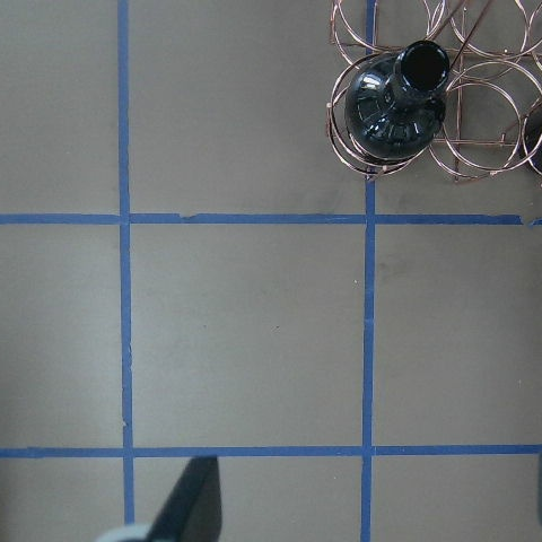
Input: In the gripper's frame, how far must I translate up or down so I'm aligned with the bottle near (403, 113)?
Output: up by 5.6 in
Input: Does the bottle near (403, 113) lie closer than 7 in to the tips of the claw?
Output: no
